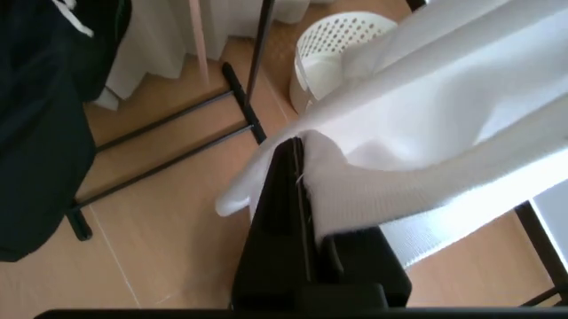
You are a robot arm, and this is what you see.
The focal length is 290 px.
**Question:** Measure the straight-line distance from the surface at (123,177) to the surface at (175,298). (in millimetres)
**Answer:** 512

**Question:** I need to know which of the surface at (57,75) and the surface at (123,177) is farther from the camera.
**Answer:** surface at (123,177)

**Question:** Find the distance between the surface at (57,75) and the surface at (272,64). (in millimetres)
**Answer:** 984

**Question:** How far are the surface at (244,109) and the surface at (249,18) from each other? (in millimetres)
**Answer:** 352

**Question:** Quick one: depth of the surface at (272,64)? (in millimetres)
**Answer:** 1280

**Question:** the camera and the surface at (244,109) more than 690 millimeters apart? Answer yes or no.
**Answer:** yes

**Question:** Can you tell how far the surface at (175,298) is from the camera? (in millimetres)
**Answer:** 1115

